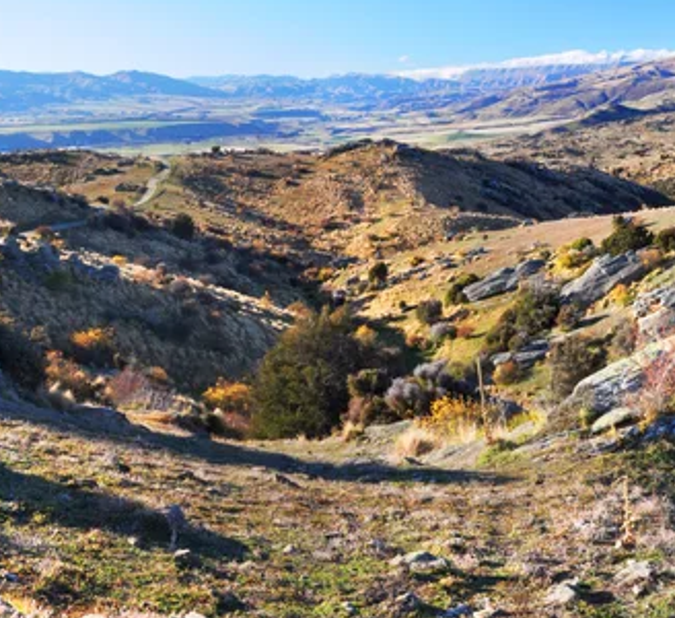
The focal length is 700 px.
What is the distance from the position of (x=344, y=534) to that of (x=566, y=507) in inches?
163

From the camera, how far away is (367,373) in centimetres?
2609

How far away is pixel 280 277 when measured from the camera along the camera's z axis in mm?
64130

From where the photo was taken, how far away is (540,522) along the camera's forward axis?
1199cm

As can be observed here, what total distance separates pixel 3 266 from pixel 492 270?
29.0 m

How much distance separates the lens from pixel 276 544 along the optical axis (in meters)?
11.5

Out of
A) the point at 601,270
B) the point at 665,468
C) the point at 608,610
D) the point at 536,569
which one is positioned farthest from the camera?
the point at 601,270

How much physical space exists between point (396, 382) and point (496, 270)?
20479mm

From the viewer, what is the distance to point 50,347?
3570 centimetres

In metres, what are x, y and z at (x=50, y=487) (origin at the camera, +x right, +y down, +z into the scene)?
(-5.18, 3.27, 12.81)

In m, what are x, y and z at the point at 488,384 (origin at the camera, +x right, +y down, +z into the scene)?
(5.53, 2.77, 24.85)

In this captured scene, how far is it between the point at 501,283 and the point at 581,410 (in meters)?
23.9

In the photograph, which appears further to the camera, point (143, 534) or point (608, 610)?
point (143, 534)

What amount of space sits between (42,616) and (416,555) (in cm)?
549

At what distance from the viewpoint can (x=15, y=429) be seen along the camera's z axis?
17119 millimetres

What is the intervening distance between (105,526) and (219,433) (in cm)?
1536

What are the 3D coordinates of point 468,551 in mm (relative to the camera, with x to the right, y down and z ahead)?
(2150, 3977, 10984)

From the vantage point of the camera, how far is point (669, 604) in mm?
8026

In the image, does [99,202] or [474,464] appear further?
[99,202]

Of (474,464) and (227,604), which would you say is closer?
(227,604)

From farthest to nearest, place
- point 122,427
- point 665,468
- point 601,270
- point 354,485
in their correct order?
point 601,270 → point 122,427 → point 354,485 → point 665,468

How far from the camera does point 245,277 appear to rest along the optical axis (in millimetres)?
61594

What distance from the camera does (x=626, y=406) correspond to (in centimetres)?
1526
